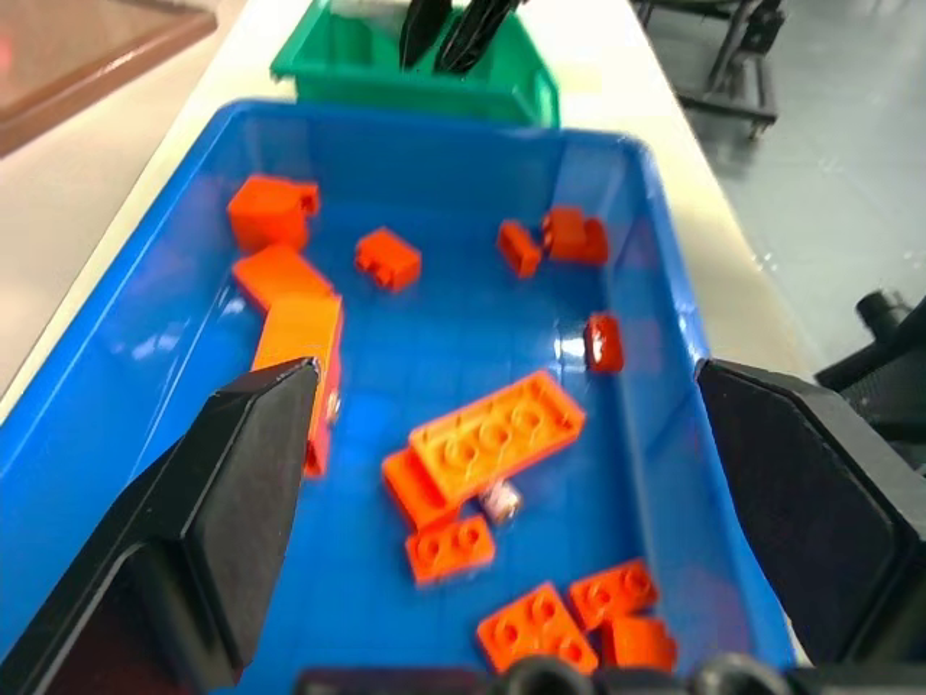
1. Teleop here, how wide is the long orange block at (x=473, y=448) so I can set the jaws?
approximately 0.031 m
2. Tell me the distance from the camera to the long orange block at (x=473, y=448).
approximately 0.208 m
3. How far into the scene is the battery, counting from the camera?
approximately 0.208 m
